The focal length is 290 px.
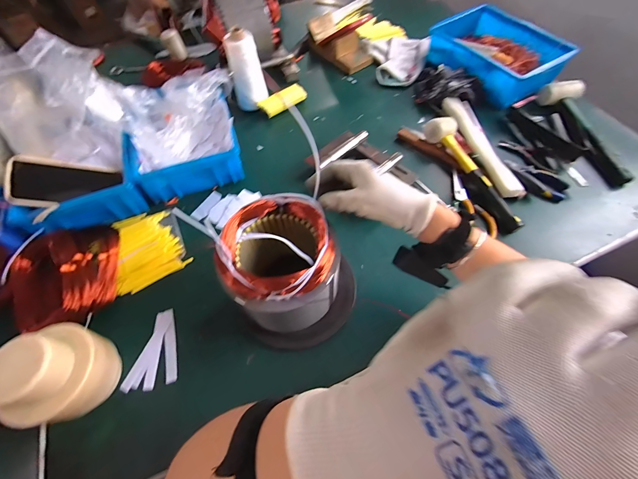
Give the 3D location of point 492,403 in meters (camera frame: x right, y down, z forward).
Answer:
(0.056, 0.053, 0.093)

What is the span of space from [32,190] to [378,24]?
1057 millimetres

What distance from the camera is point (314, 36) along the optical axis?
0.860m

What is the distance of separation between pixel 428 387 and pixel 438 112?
766 mm

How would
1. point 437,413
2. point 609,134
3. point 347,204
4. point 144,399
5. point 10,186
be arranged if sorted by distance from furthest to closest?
point 609,134 → point 10,186 → point 144,399 → point 347,204 → point 437,413

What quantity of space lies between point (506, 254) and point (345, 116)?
53.6 centimetres

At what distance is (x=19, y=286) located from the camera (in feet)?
1.557

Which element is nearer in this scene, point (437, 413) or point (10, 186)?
point (437, 413)

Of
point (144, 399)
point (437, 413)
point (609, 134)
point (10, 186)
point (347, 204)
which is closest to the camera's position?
point (437, 413)

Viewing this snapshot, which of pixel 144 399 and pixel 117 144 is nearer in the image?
pixel 144 399

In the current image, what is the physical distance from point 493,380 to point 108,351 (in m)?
0.481

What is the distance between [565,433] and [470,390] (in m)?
0.025

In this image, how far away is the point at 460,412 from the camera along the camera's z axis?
0.099 metres

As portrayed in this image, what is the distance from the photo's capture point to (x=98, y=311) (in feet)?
1.556

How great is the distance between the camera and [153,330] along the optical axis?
46.7cm

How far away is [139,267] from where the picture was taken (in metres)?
0.505

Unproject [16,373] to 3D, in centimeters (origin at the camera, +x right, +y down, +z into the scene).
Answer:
(-33.6, 14.9, 32.2)

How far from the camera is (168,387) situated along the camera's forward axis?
426 mm

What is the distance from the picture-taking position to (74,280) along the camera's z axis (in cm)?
47.5

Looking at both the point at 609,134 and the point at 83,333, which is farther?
the point at 609,134

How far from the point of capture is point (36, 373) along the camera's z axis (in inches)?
13.11

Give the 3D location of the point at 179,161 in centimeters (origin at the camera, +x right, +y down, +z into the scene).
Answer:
(-27.9, -15.5, 57.9)

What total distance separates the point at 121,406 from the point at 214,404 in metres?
0.131
